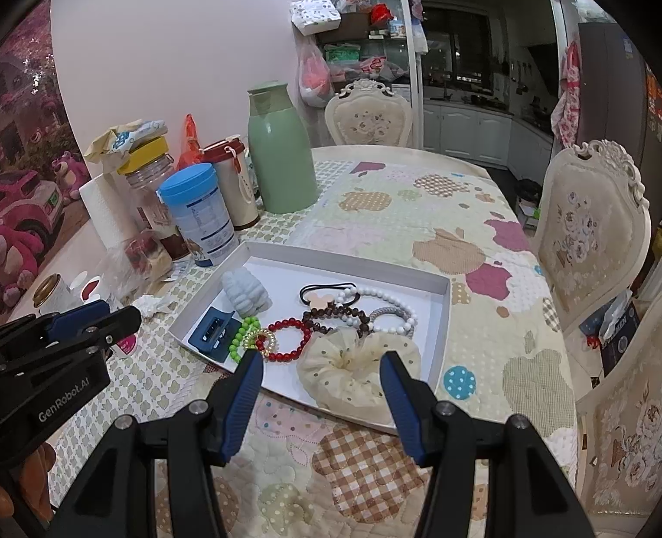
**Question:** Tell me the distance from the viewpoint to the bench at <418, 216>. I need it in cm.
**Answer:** 50.4

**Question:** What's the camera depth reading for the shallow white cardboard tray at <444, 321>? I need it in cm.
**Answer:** 29.6

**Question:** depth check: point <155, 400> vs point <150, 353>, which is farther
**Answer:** point <150, 353>

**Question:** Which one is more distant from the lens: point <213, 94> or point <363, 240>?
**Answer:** point <213, 94>

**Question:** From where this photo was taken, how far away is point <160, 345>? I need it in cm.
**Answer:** 33.0

